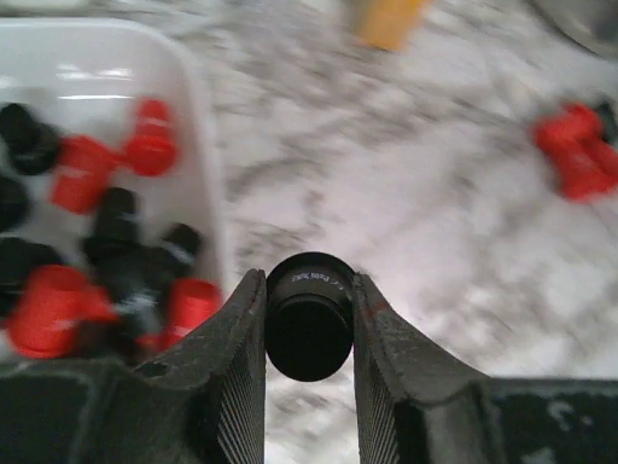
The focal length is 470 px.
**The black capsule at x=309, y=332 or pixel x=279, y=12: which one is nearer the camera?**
the black capsule at x=309, y=332

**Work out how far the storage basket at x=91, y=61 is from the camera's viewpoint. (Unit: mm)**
295 mm

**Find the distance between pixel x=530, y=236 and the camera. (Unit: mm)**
378 mm

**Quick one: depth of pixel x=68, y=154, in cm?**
27.8 cm

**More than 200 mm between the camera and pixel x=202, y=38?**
yep

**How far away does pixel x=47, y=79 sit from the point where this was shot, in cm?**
30.1 cm

